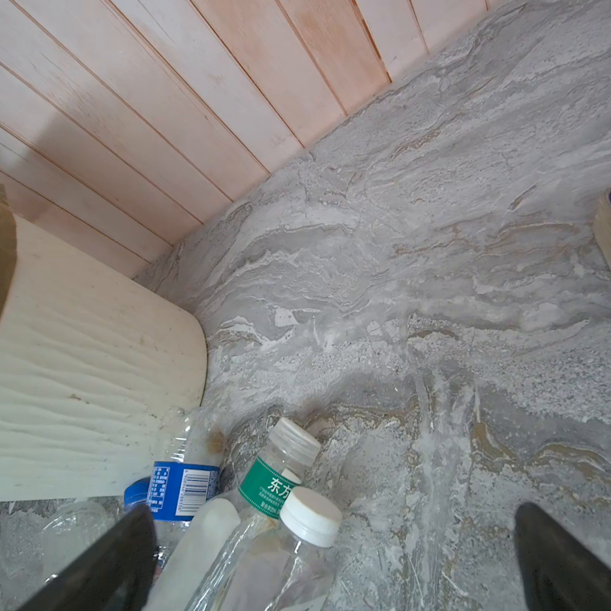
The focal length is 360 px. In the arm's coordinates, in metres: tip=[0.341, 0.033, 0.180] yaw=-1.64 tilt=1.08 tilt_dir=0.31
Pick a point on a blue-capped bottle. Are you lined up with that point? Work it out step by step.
Blue-capped bottle: at (183, 480)
Where the gripper would land, going straight down: (487, 524)
Error right in the picture ~ -0.229 m
Error up in the picture ~ 0.033 m
Picture right, in the arm's axes = (cos(yaw), sin(yaw)) = (cos(-1.64), sin(-1.64)) = (-0.069, -0.998)
Picture up, in the arm's axes = (-sin(yaw), cos(yaw)) = (0.998, -0.069)
Move = error right * picture right + error up * picture up = -0.229 * (-0.069, -0.998) + 0.033 * (0.998, -0.069) = (0.049, 0.226) m
Target = tip + move = (0.341, 0.033) + (0.049, 0.226) = (0.390, 0.259) m
Distance to move = sqrt(0.049**2 + 0.226**2) = 0.231 m
Lined up (within 0.02 m)? 0.231 >= 0.02, so no
